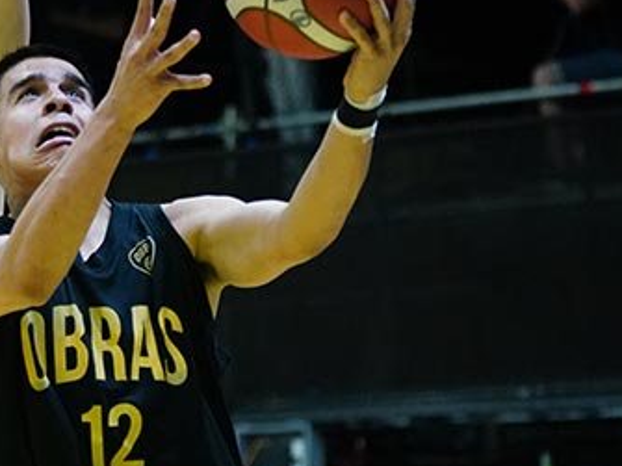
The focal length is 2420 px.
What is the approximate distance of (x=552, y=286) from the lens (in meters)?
11.1

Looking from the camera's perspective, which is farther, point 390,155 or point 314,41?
point 390,155

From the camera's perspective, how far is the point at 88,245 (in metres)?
4.84

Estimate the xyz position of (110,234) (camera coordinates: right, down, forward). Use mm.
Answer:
(-400, 4, 4817)

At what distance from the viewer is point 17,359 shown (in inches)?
182

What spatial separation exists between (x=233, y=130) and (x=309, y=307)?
3.09 ft

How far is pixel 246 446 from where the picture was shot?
11.7 m

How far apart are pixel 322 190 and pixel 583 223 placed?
676 centimetres

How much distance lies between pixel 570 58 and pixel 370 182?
1.13 meters

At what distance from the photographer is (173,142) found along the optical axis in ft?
40.4

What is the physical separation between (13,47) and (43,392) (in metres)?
1.13

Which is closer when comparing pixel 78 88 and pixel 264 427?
pixel 78 88

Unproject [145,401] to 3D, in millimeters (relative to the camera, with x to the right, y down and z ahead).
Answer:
(-313, 321, 4586)

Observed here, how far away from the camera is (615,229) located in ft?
36.2

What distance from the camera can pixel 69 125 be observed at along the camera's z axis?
476 centimetres

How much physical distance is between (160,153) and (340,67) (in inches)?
43.0

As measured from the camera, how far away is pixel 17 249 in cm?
432

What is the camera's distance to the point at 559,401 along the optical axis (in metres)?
11.1

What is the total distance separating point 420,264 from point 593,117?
41.8 inches

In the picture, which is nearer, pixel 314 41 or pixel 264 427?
pixel 314 41

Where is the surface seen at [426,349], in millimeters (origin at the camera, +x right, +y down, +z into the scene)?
(535, 545, 11350)
